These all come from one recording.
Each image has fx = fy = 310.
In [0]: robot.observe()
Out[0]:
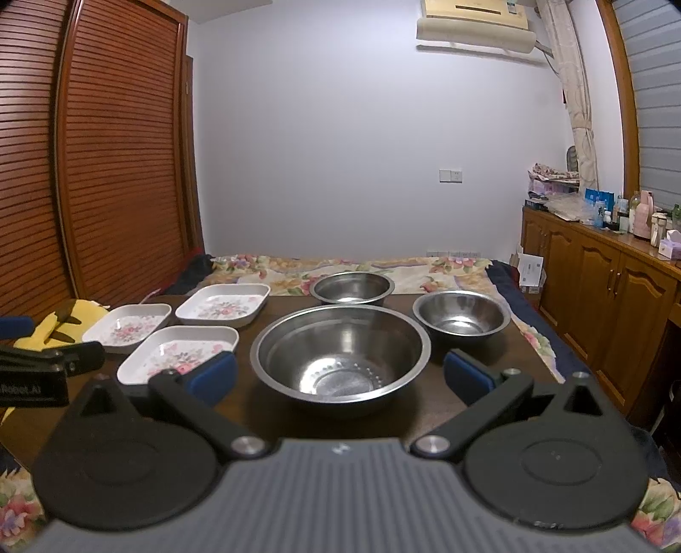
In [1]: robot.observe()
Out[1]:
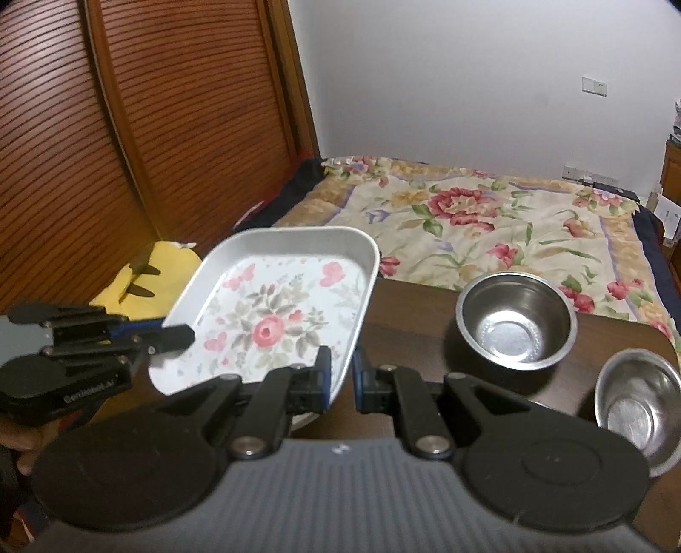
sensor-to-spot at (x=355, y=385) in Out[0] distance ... 0.31 meters
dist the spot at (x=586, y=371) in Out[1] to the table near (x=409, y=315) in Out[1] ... 0.21 meters
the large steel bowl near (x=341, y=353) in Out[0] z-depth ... 0.35 meters
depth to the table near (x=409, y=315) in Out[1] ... 0.34 meters
